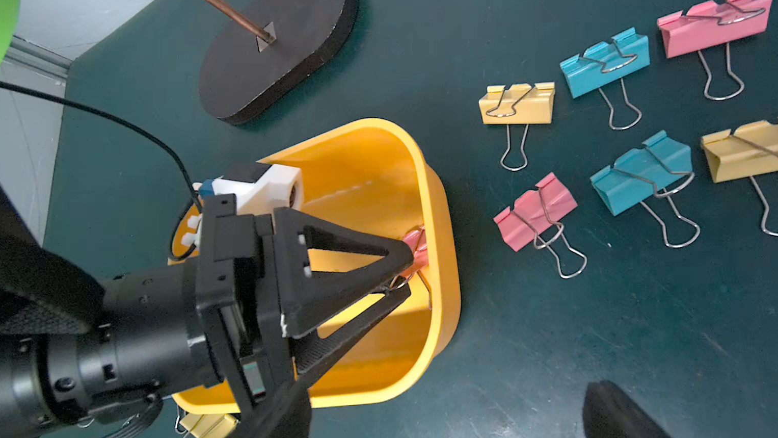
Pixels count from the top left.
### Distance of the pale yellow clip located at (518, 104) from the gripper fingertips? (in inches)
8 in

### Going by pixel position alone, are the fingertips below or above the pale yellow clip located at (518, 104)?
Below

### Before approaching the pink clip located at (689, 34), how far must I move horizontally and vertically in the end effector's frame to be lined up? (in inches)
6 in right; 3 in up

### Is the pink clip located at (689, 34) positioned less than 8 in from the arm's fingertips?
No

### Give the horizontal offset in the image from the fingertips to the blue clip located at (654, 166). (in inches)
5 in right

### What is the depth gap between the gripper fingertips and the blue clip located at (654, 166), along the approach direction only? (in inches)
5 in

